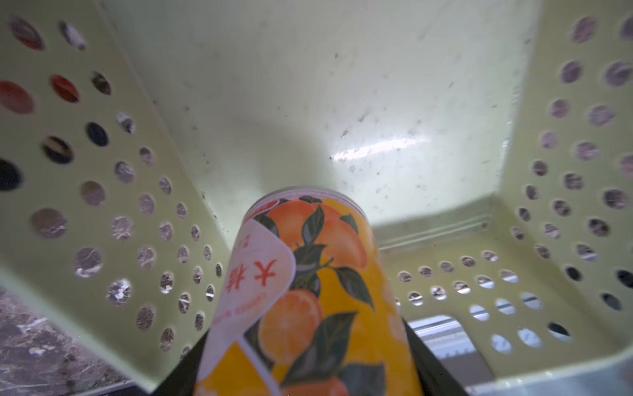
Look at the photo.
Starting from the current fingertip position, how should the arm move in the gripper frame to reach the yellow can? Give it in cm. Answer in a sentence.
The fingertips will meet the yellow can after a gripper-frame move of 0.1 centimetres left, 3.8 centimetres up and 1.7 centimetres back.
